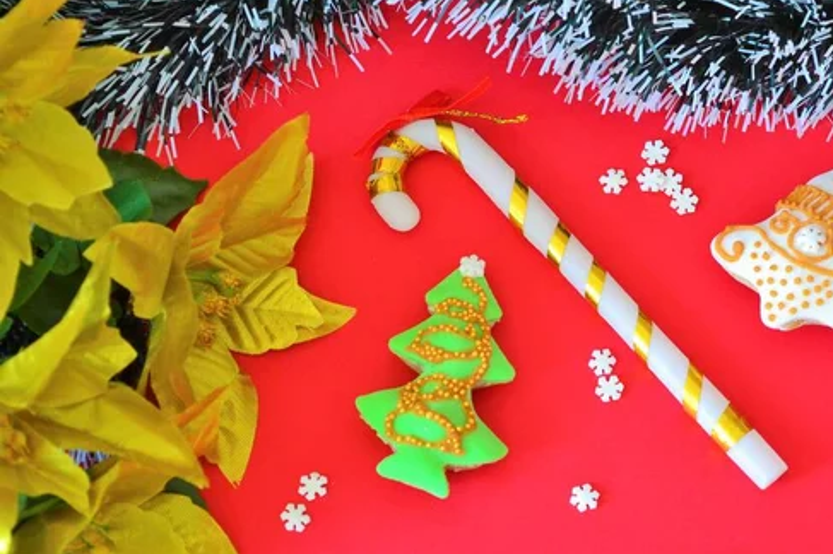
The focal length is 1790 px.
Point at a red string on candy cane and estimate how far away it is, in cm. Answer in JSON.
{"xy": [438, 111], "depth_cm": 56.2}
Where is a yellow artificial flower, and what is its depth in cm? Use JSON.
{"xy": [226, 294], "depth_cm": 53.5}
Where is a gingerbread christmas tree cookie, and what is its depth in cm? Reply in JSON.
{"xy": [442, 387], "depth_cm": 54.3}
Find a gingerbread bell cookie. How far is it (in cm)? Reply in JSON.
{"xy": [813, 253], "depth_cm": 54.5}
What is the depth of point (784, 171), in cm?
57.4
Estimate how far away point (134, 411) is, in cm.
44.1
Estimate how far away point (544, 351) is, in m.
0.563
